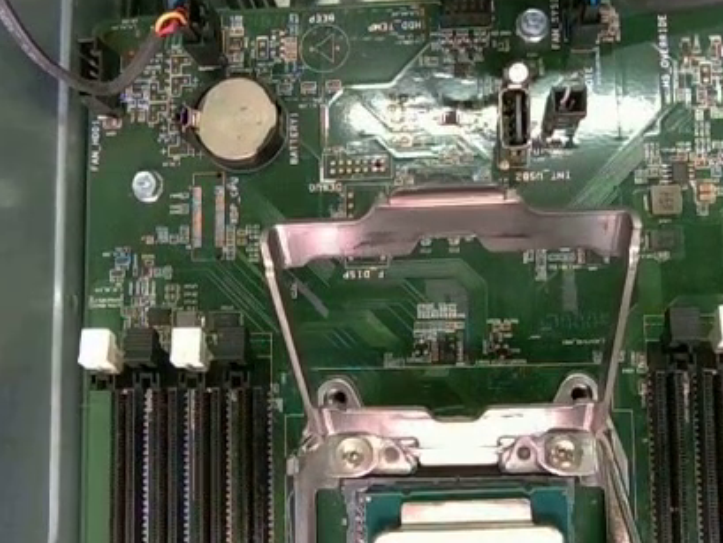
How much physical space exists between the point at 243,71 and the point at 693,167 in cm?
11.0

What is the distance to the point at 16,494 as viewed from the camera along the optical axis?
152 millimetres

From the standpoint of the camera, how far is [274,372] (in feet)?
0.544

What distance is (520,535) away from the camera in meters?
0.146

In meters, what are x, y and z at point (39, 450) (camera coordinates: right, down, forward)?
(-0.072, 0.040, 0.160)

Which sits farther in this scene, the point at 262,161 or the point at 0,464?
the point at 262,161

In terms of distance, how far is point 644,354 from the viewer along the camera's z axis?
0.153 m

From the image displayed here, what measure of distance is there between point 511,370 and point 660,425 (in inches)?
1.38

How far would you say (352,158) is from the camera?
170mm

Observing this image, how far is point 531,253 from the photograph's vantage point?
0.161m

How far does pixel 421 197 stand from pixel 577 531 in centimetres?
8.2

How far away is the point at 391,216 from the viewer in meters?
0.161

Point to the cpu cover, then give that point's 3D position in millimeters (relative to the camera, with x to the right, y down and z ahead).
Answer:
[453,214], at (21, -13, 160)

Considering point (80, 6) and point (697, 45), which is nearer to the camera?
point (697, 45)

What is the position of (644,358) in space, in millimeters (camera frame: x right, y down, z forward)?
(64, 20, 153)

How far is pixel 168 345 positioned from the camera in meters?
0.169

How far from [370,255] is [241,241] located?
1.24 inches
